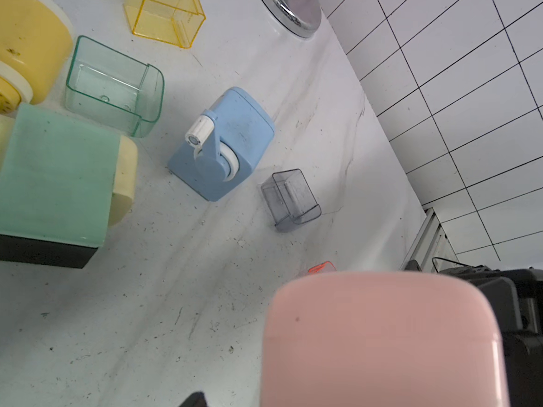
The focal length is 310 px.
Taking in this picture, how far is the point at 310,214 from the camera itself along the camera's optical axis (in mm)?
391

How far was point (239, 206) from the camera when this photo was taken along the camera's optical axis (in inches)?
13.53

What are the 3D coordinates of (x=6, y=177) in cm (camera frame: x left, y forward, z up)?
(13.1, 18.5, 1.1)

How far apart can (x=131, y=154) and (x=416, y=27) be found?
1.921 ft

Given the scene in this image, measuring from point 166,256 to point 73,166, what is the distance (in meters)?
0.098

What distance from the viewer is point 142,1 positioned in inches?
12.51

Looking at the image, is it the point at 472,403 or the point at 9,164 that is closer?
the point at 472,403

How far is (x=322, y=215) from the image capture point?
0.430 metres

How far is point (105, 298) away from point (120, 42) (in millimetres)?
220

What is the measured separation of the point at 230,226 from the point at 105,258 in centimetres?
11.3

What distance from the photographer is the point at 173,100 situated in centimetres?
33.7

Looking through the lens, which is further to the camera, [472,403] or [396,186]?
[396,186]

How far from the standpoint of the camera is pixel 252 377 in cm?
28.1

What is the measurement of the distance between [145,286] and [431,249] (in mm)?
539

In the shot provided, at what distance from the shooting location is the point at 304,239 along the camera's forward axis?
38.9 centimetres

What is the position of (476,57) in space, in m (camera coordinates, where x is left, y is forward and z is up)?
(-0.374, 0.533, 0.249)

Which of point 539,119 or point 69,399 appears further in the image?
point 539,119

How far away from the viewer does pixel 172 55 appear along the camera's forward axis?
0.359 metres

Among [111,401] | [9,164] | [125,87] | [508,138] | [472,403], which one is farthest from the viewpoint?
[508,138]

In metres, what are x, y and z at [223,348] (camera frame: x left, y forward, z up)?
(0.039, 0.275, -0.120)

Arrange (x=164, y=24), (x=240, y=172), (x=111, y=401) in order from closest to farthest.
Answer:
(x=111, y=401), (x=240, y=172), (x=164, y=24)

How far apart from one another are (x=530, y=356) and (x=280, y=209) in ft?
0.955

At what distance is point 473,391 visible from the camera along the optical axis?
0.053m
